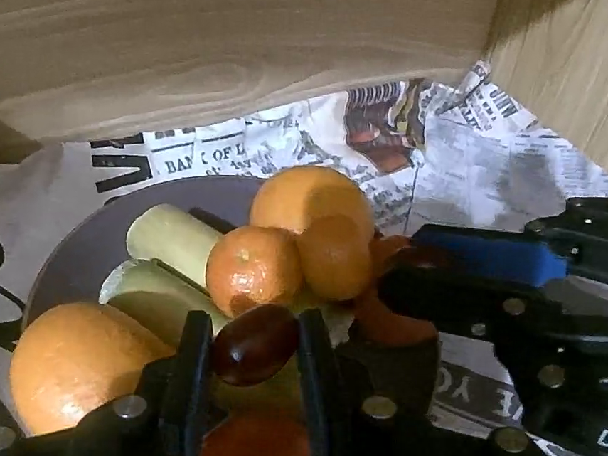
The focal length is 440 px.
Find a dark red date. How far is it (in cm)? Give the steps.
Position in the image: (255, 343)
Edges: (236, 317), (274, 374)
Size in the image = sqrt((274 - 236)^2 + (374 - 317)^2) = 69 px
True size ≈ 1.9 cm
Distance = focal length * true size / size in the image = 440 * 1.9 / 69 = 12.1 cm
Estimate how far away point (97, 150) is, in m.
0.274
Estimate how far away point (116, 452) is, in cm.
6.3
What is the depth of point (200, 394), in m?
0.087
